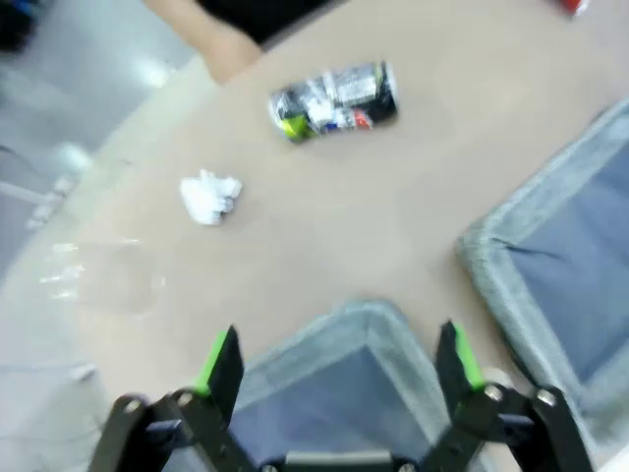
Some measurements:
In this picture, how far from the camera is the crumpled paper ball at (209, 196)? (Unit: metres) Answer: 0.334 m.
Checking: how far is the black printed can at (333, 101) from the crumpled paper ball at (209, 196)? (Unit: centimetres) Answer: 14.8 cm.
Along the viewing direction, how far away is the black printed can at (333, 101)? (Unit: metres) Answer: 0.300 m.
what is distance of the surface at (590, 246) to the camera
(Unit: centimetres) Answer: 26.0 cm.
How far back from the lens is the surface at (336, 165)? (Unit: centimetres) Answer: 33.3 cm.
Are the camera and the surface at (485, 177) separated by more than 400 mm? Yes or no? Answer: No.
